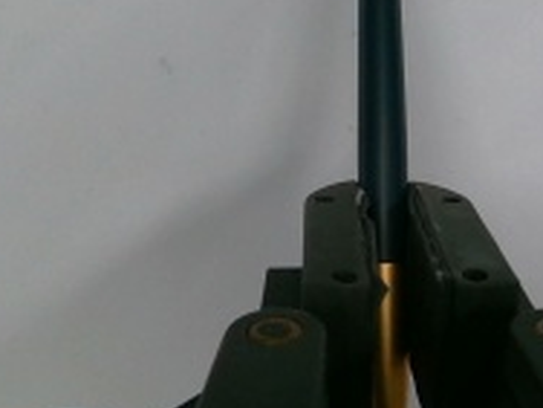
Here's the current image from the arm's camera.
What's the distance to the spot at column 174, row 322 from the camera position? 13.2 cm.
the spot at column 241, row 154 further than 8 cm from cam Yes.
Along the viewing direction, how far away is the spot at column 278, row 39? 12.9 cm.
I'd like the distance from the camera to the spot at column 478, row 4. 12.6 cm.
